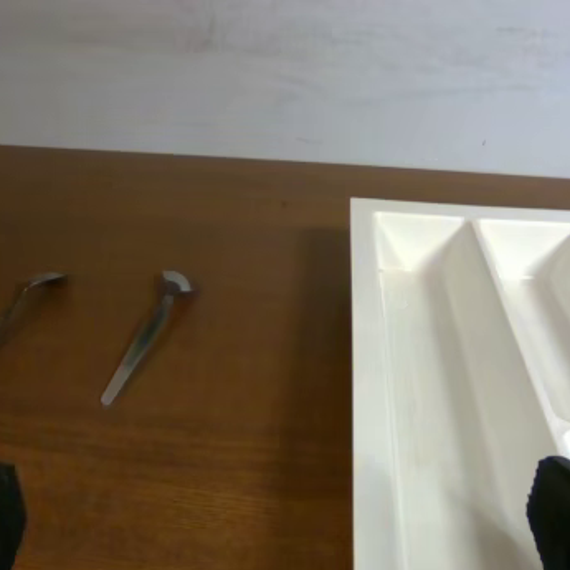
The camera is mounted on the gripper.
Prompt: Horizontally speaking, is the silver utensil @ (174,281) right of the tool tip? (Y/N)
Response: N

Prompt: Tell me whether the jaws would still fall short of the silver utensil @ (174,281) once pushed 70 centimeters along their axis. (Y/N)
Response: N

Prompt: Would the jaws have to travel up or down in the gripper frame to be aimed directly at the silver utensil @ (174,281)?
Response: down

